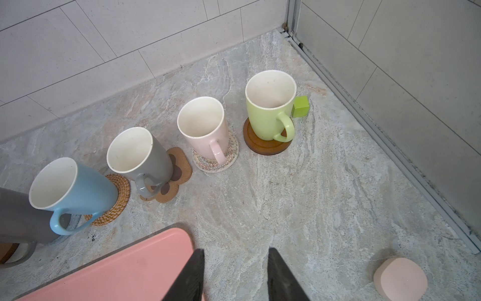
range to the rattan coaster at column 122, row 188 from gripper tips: 0.370 m
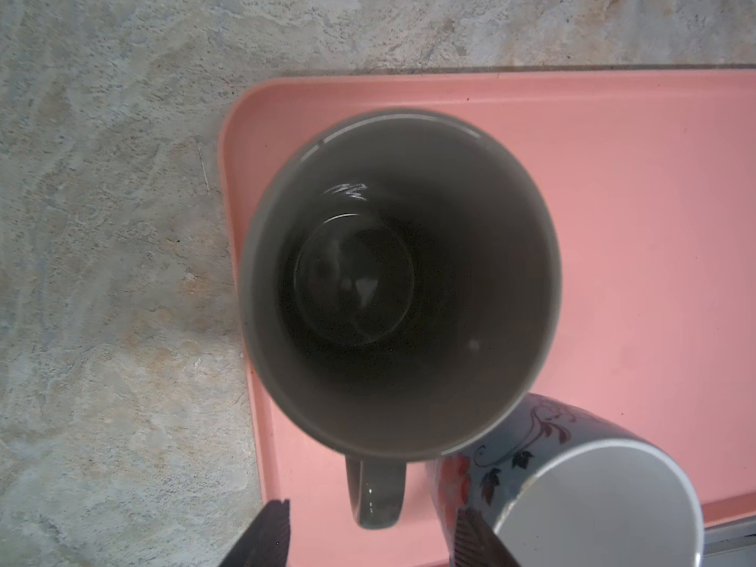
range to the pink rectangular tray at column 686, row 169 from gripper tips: 0.266 m
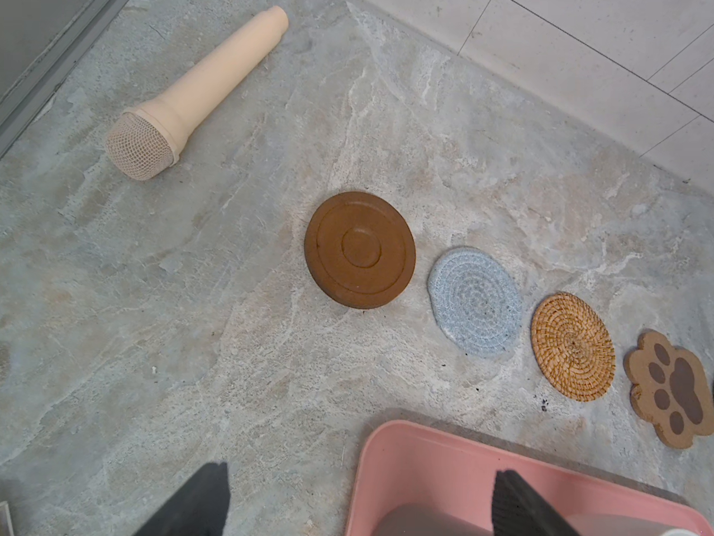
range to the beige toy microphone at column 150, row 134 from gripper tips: 0.294 m
